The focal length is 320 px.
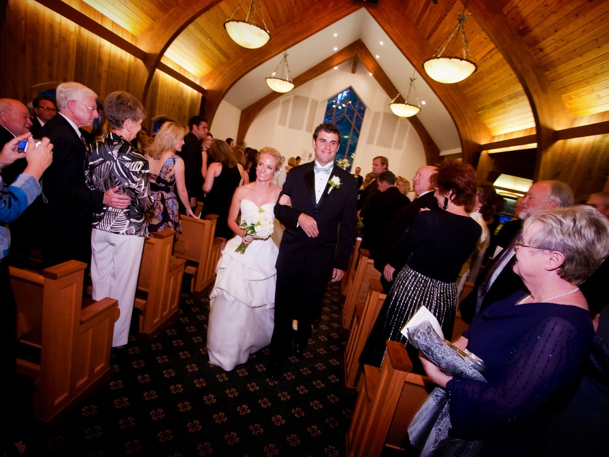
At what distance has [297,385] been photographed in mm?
2750

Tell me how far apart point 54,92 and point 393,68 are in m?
11.2

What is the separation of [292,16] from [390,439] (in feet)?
36.3

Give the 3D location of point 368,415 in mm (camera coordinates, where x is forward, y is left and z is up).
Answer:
(1749, -351, -1026)

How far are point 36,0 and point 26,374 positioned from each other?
5518 mm

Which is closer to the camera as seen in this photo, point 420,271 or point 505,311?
point 505,311

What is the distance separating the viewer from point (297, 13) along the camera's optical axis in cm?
964

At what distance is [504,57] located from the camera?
22.2 ft

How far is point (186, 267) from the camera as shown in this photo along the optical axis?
12.9ft

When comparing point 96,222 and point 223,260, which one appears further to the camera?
point 223,260

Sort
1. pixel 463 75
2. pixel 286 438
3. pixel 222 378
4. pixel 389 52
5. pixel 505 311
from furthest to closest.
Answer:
pixel 389 52 → pixel 463 75 → pixel 222 378 → pixel 286 438 → pixel 505 311

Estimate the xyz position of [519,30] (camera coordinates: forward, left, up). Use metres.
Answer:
(6.42, -4.30, 3.97)

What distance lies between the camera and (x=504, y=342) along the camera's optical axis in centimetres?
116

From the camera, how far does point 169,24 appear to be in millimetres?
6930

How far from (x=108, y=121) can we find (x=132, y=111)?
0.19 meters

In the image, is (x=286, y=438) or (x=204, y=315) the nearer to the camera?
(x=286, y=438)

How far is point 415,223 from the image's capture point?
92.0 inches

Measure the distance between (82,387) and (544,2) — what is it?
8.25 meters

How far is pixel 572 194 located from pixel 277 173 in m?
2.32

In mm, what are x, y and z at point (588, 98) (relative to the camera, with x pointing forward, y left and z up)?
(5841, -5159, 2362)

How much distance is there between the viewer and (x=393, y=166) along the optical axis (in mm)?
15410

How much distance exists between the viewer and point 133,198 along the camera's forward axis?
7.73ft

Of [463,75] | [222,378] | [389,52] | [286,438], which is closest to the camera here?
[286,438]
